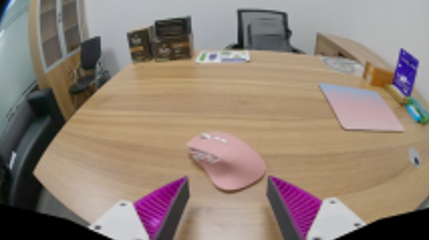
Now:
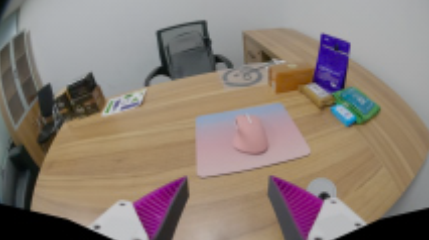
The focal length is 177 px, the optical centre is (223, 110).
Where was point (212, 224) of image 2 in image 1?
hidden
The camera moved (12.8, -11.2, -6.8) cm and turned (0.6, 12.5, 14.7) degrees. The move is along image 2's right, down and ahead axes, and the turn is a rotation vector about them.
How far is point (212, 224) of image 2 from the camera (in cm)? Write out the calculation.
Match in image 1: hidden, so can't triangulate
Depth by eye ≈ 27.7 cm
